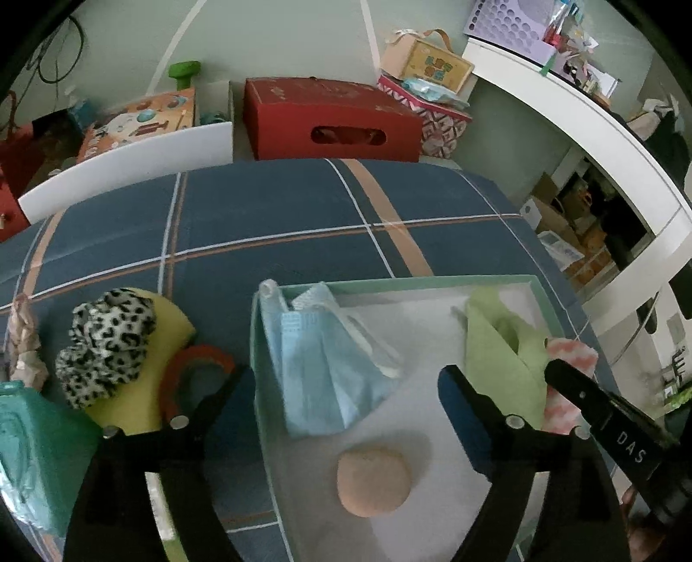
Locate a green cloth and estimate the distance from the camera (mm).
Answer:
[497,359], 179 mm

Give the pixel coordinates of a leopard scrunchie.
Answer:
(103, 337)

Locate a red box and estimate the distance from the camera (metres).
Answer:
(328, 116), 0.378 metres

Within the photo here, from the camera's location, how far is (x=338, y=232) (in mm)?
257

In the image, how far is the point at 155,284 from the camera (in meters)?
0.183

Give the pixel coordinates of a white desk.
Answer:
[606,143]

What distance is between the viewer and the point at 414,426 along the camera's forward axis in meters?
0.170

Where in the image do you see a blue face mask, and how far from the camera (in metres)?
(320, 371), 0.148 metres

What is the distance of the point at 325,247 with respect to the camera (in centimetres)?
24.3

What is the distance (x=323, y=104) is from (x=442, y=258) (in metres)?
0.331

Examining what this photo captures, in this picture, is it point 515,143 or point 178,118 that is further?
point 515,143

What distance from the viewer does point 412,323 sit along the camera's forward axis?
215mm

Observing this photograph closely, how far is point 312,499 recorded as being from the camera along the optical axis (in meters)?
0.130

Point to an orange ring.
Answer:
[194, 359]

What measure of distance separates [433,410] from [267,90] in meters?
0.551

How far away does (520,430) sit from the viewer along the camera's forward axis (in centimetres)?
6.2

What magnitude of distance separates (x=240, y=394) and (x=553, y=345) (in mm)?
249

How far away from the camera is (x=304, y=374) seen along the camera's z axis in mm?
145

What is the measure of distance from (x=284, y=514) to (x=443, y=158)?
79.2 cm

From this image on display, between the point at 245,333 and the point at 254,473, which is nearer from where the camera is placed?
the point at 254,473

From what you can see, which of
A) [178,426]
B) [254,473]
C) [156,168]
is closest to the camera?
[178,426]

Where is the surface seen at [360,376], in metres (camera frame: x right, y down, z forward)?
(0.009, 0.046, 0.151)

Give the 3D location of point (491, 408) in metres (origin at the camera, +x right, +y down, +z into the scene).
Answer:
(0.050, 0.038, 0.075)
